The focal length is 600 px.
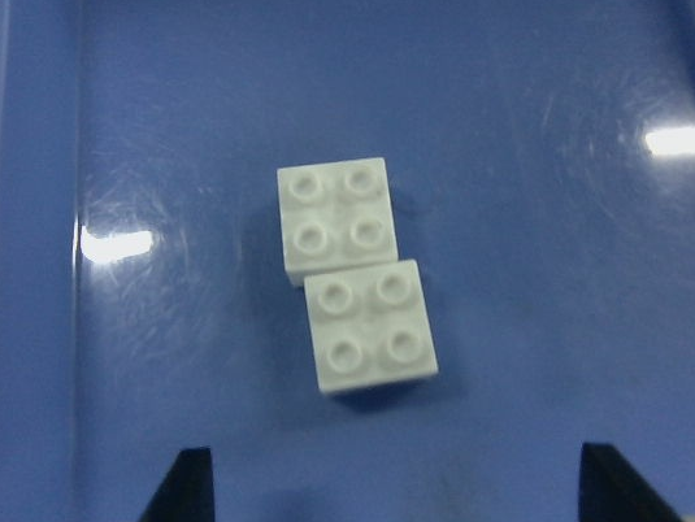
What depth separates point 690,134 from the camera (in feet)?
0.658

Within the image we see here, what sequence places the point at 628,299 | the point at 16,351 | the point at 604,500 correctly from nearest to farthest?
the point at 604,500, the point at 16,351, the point at 628,299

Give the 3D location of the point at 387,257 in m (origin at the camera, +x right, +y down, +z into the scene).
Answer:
(0.011, -0.001, 0.172)

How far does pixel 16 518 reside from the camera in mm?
156

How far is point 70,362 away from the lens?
182mm

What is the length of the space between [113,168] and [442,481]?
0.143m

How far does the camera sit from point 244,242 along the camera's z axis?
193 millimetres

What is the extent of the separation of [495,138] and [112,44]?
0.457 ft

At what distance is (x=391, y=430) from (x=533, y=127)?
0.359 ft

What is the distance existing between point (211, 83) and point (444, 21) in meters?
0.086

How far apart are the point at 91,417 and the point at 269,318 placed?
59 millimetres

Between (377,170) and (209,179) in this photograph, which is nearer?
(377,170)

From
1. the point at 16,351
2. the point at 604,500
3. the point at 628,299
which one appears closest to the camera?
the point at 604,500

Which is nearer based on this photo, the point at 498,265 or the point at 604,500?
the point at 604,500

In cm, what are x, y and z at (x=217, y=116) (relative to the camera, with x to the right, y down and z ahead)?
(-4.5, -5.0, 20.6)

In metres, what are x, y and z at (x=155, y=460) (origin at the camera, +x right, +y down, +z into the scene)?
(-0.055, 0.057, 0.176)

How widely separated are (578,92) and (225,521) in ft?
0.579

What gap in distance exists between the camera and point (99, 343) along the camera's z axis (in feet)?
0.607

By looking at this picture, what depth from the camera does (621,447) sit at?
0.175 m

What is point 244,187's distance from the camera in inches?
7.82

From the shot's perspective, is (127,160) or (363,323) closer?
(363,323)

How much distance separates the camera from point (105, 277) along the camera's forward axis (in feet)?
0.626

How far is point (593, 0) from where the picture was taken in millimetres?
216
